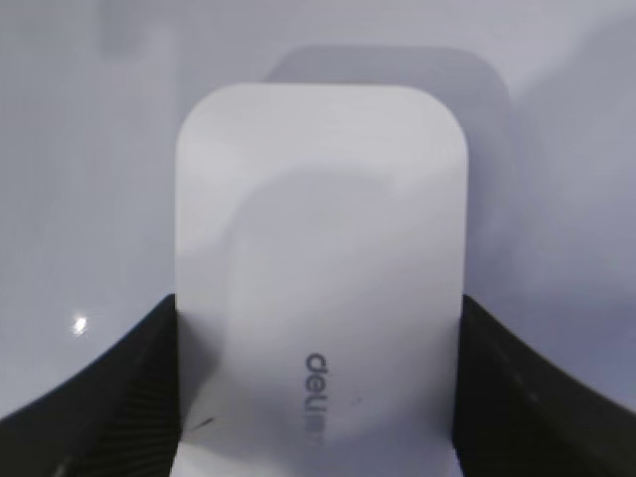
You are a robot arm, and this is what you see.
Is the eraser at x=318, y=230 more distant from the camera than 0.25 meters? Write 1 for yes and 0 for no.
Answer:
0
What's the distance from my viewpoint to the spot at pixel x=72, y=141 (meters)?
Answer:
0.132
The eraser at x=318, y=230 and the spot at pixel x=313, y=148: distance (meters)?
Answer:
0.017
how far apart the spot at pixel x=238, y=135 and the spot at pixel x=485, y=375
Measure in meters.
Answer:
0.068
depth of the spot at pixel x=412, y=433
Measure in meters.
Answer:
0.105
